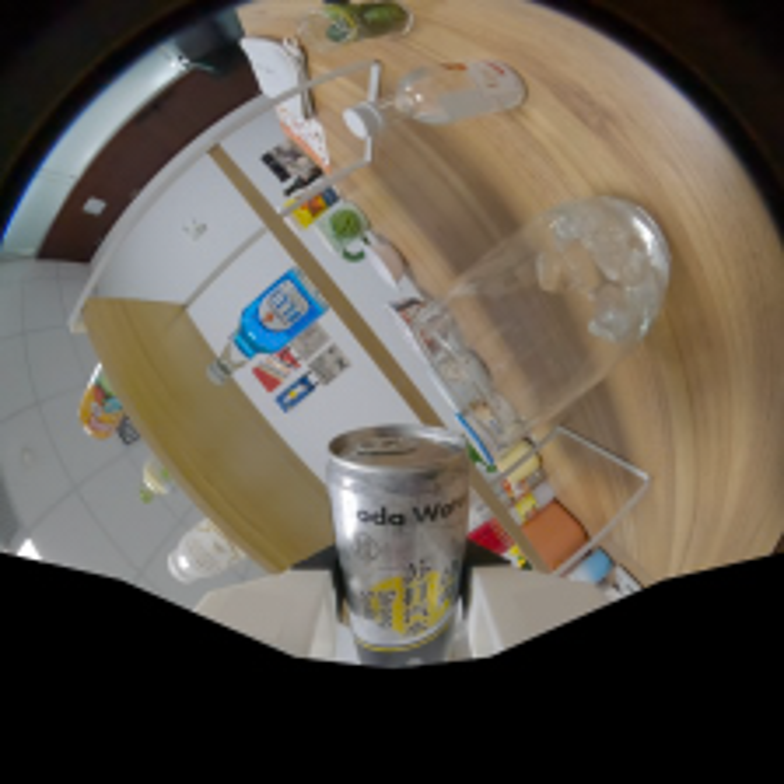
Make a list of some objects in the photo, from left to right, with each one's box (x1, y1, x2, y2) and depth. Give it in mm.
- clear glass bottle: [168, 518, 245, 584]; 205 mm
- blue bottle: [206, 270, 329, 385]; 176 mm
- clear glass bottle: [410, 196, 668, 438]; 85 mm
- brown box: [522, 500, 588, 570]; 641 mm

